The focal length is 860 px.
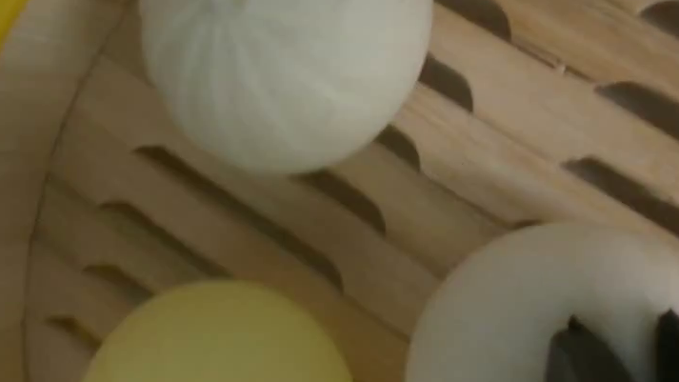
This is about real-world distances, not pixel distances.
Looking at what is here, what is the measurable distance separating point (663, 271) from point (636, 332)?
0.014m

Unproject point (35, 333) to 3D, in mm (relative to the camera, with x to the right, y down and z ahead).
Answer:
(-67, 32, 187)

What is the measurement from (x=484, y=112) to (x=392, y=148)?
0.059 ft

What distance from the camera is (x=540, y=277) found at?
12.0 centimetres

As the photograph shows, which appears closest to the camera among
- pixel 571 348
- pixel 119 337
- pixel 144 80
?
pixel 571 348

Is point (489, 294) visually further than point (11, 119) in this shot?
No

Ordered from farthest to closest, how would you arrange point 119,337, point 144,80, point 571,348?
point 144,80 → point 119,337 → point 571,348

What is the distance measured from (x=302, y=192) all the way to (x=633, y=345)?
0.077 m

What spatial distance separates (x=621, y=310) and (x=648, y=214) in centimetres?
4.7

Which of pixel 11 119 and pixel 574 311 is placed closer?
pixel 574 311

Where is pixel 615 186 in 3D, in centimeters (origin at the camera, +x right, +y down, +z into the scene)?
(4.9, -0.1, 15.8)

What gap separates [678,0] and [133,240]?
0.377 ft

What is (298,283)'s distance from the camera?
17.3 centimetres

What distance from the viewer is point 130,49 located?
0.177 m

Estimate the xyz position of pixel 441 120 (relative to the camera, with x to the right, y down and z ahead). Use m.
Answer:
(0.019, -0.013, 0.164)

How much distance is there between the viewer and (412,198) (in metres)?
0.165

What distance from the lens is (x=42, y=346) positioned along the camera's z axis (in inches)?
7.37

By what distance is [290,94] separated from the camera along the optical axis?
14.0 centimetres

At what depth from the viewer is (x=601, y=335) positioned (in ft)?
0.369

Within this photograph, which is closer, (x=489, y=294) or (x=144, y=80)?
(x=489, y=294)

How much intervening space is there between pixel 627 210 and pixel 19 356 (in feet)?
0.422

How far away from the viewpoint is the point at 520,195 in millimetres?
161

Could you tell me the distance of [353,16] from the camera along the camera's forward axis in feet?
0.442
